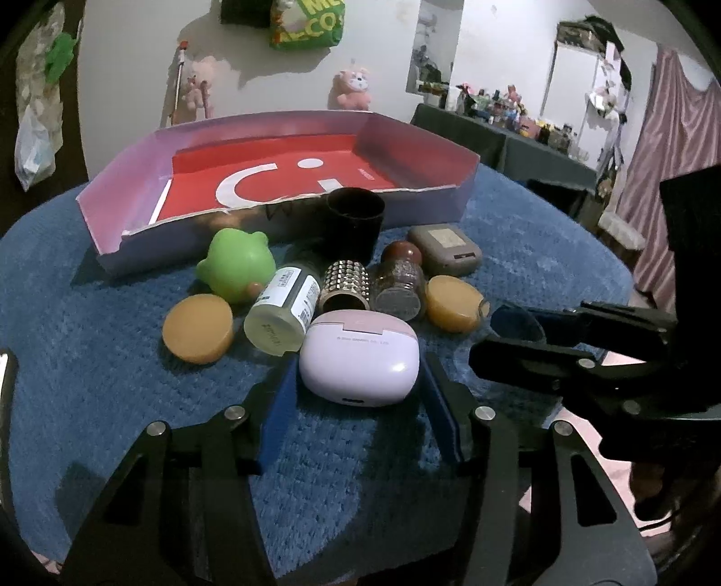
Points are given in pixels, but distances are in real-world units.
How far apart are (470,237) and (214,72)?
1.352m

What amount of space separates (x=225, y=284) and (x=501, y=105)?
1.829 m

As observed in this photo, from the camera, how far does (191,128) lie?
0.845 ft

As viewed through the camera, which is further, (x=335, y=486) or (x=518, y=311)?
(x=518, y=311)

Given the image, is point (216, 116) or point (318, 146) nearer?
point (318, 146)

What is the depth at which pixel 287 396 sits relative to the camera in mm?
89

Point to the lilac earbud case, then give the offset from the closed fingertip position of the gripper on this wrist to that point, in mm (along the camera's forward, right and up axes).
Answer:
(358,361), offset (-30, 0, 8)

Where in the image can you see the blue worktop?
(112, 396)

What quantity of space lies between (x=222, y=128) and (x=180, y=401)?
1.051ft

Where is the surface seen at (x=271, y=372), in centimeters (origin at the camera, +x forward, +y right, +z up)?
(9.2, -3.0, -3.0)

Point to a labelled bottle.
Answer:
(284, 309)

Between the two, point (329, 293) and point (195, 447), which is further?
point (329, 293)

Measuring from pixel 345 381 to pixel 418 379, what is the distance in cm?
3.3

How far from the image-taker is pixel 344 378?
9.8 centimetres

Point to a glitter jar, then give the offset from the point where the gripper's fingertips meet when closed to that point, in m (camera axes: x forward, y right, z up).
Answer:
[399, 289], offset (-0.002, 0.020, 0.034)

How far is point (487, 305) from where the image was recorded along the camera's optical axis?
133mm

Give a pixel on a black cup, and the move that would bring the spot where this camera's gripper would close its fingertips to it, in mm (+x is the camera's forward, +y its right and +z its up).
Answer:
(353, 221), offset (13, -2, 70)

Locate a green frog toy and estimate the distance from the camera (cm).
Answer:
[237, 266], 12.0 cm

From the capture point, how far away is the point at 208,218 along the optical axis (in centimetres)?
13.4

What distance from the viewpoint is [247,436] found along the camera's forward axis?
0.065 m

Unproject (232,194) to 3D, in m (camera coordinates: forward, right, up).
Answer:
(0.241, -0.122, 0.091)

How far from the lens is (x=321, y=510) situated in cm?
7.3

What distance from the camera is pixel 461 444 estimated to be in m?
0.062
